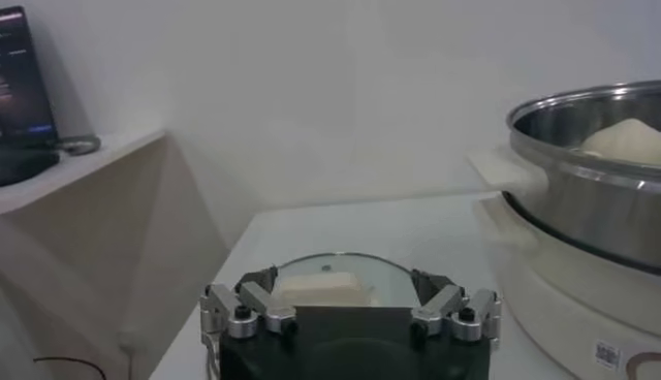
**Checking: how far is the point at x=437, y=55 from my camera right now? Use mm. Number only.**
585

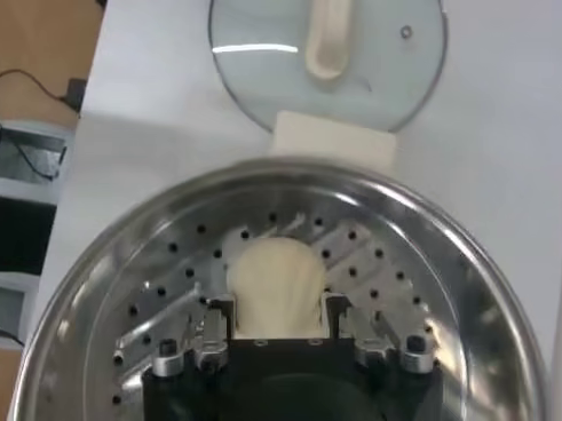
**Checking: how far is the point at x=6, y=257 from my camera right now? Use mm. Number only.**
798

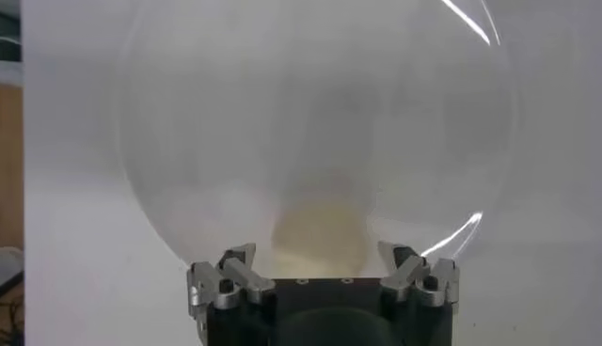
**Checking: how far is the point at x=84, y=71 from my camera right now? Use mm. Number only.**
243

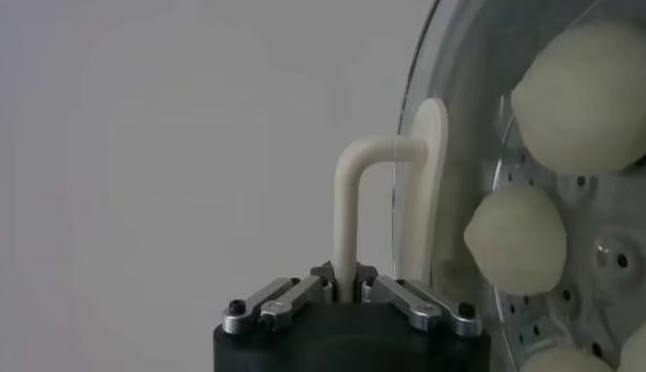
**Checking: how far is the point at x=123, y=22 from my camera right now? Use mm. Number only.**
476

